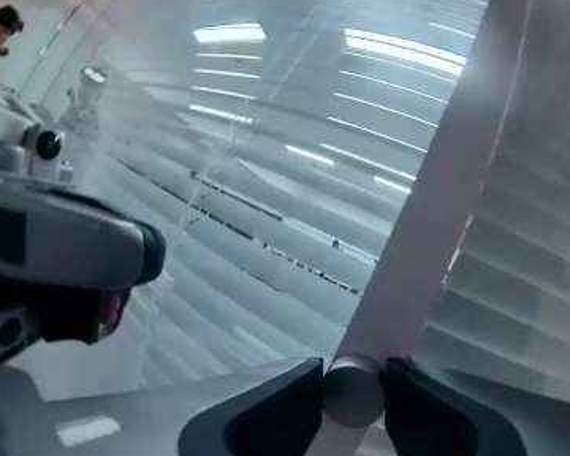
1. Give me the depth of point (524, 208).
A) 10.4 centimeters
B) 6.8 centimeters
A
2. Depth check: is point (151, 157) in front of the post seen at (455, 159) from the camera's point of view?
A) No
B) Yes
A
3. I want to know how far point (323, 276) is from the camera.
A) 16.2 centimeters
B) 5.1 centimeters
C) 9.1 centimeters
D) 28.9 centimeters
A
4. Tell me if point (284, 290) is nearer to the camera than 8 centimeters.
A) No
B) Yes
A
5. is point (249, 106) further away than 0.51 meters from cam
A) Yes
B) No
B
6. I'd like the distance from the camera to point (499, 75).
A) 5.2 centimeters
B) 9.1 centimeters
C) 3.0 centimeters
B
